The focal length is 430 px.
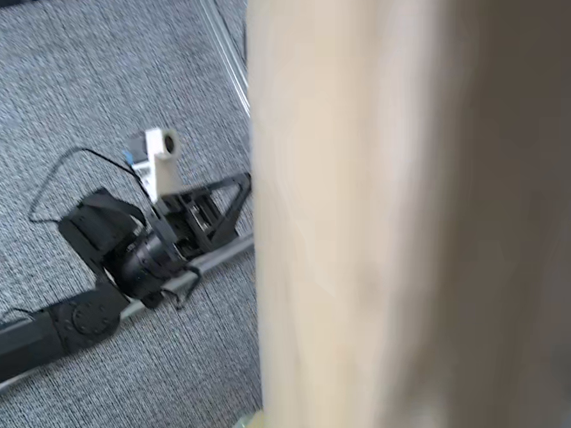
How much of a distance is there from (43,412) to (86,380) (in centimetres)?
8.4

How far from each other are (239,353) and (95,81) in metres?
0.607

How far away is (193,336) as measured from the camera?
91.2cm

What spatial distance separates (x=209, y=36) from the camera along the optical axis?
1055mm

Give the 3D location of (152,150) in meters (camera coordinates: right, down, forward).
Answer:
(-0.135, -0.058, 0.468)

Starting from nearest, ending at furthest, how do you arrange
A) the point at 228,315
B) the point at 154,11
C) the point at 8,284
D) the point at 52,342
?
the point at 52,342, the point at 8,284, the point at 228,315, the point at 154,11

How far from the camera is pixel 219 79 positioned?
41.02 inches

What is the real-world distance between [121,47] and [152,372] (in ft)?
2.093

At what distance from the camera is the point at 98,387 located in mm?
832

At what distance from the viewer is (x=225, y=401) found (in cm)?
91.4

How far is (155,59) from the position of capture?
1000 mm

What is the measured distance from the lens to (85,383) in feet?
2.713

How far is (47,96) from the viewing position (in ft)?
2.994

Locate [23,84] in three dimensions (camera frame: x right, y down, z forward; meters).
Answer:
(-0.496, -0.224, 0.900)

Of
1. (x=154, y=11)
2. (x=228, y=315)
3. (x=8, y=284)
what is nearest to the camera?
(x=8, y=284)

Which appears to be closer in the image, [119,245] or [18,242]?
[119,245]

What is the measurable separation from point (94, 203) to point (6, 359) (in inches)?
6.76

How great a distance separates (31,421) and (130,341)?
0.206 meters

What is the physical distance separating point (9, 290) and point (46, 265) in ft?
0.232

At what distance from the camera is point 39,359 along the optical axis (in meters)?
0.454

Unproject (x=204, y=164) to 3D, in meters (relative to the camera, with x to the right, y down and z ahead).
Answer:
(-0.176, -0.098, 0.996)
